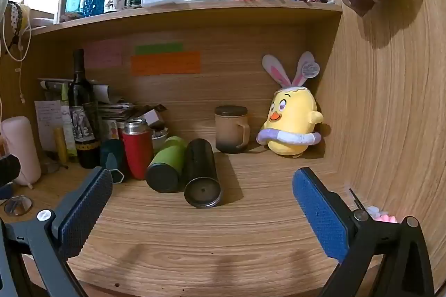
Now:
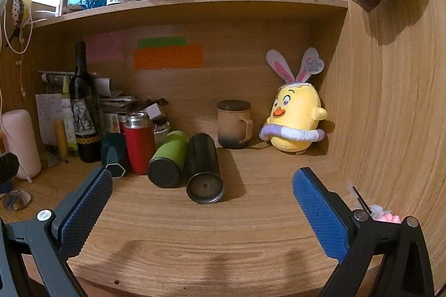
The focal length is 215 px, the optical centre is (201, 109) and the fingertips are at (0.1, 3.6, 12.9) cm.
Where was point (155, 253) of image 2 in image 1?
[155, 256]
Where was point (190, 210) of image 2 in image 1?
[189, 214]
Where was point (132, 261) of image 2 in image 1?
[133, 264]
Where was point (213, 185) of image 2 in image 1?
[211, 189]
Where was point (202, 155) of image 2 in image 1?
[200, 160]
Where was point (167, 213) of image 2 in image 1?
[166, 217]
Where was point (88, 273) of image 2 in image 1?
[89, 276]
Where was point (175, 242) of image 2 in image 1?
[174, 246]
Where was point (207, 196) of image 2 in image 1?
[205, 200]
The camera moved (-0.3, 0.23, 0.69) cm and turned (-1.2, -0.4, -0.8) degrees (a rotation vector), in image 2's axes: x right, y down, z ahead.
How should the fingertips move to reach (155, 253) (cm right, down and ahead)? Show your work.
Same point in image 1: (155, 256)
Lens distortion: too large to triangulate
Estimated depth ≈ 22.7 cm
Right of the camera ≈ -5.9 cm
Down from the camera ≈ 18.6 cm
From the fingertips = (right, down, depth) − fingertips = (-5.9, 18.6, 22.7) − (0.1, 3.6, 12.9) = (-6.0, 15.0, 9.8) cm
Between the fingers? no
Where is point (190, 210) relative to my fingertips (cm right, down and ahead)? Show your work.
Same point in image 1: (189, 214)
Lens distortion: too large to triangulate
Estimated depth ≈ 32.3 cm
Right of the camera ≈ -1.8 cm
Down from the camera ≈ 16.5 cm
From the fingertips = (right, down, depth) − fingertips = (-1.8, 16.5, 32.3) − (0.1, 3.6, 12.9) = (-1.9, 12.9, 19.4) cm
Between the fingers? no
